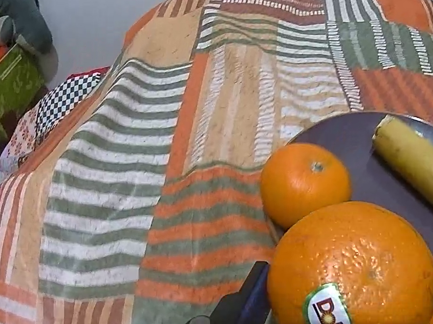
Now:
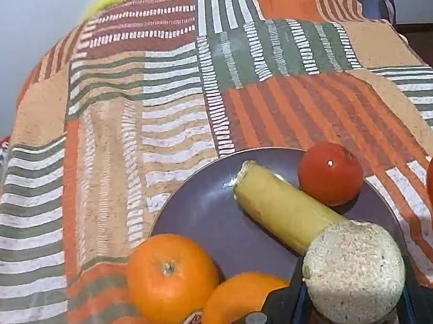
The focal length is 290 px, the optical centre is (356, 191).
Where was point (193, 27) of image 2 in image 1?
[323, 12]
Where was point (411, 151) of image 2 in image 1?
out of view
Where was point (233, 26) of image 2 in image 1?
[359, 19]
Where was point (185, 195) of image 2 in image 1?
[321, 131]
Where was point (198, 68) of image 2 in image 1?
[327, 45]
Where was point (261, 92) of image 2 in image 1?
[386, 76]
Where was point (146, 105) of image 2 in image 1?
[279, 60]
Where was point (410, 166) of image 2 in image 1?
out of view
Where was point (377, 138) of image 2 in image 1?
out of view
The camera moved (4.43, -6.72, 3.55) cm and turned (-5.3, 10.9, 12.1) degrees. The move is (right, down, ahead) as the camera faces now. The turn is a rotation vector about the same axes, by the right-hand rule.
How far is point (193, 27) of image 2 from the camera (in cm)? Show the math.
Same point in image 1: (323, 12)
Lens distortion: too large to triangulate
Estimated depth ≈ 32.8 cm
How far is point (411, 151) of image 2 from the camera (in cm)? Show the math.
Same point in image 1: out of view, so can't triangulate
Estimated depth ≈ 28.1 cm
